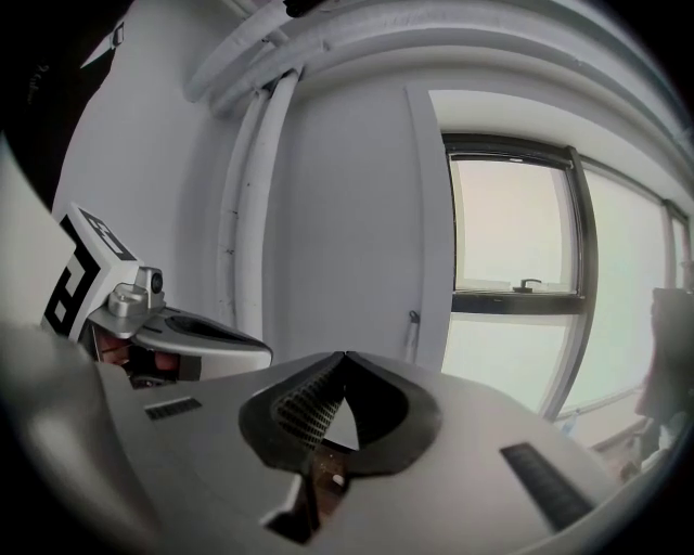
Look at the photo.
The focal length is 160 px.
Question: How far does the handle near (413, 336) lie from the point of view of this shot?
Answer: Approximately 50.5 centimeters.

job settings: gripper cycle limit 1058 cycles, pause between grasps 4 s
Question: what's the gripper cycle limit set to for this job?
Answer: 1058 cycles

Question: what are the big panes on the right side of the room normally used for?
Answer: they're windows, normally used to let daylight into a room.

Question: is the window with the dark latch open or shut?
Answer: it looks shut.

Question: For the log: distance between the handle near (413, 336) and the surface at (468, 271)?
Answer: Approximately 51.2 centimeters.

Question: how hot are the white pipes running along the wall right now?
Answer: can't tell that from a photo.

